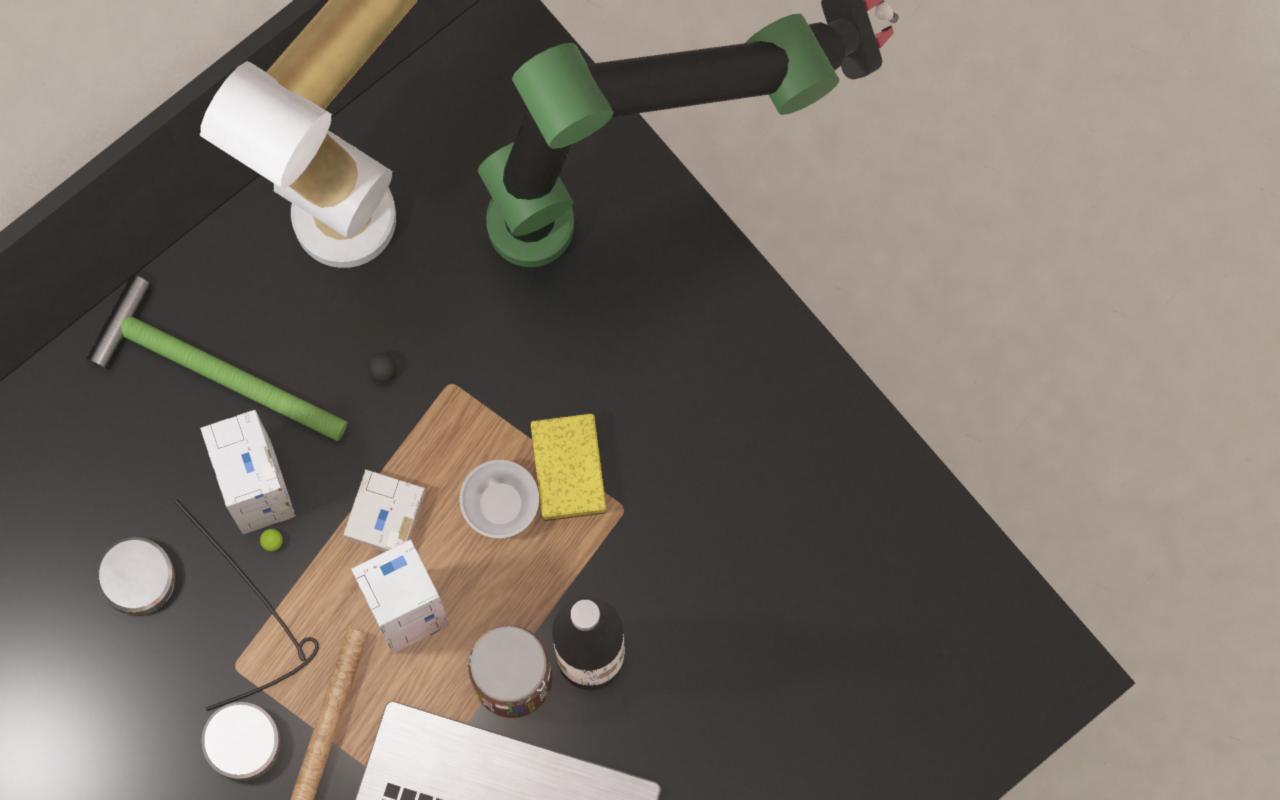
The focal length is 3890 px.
How far apart, point to point, are the box at column 248, row 472 and the bowl at column 499, row 499?
[a] 0.18 metres [b] 0.31 metres
[b]
How far apart, point to point, are the bottle at column 589, row 642 and the surface at column 508, row 163?
[a] 0.26 metres [b] 0.53 metres
[b]
How far apart, point to point, are the bulb at column 885, row 13 and the surface at column 233, row 373?
[a] 0.84 metres [b] 0.48 metres
[a]
How far apart, point to point, are the surface at column 226, row 163 and the surface at column 744, row 664?
[a] 1.65 metres [b] 0.88 metres
[b]
